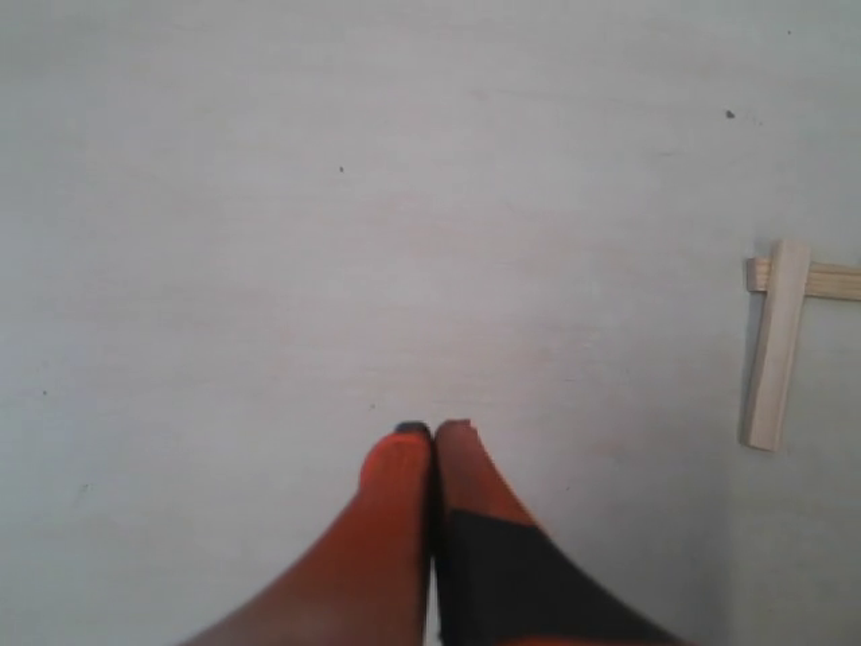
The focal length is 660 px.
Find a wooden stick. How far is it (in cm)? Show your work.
Pixel: (790, 259)
Edges: (758, 447), (794, 243)
Size in pixels = √((794 - 758)² + (447 - 243)²) = 207 px
Real size ≈ 10.9 cm
Distance = focal length · real size / size in pixels = 660 · 10.9 / 207 = 34.8 cm
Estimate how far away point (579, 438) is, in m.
0.320
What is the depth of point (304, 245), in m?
0.297
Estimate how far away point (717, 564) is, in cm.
33.1
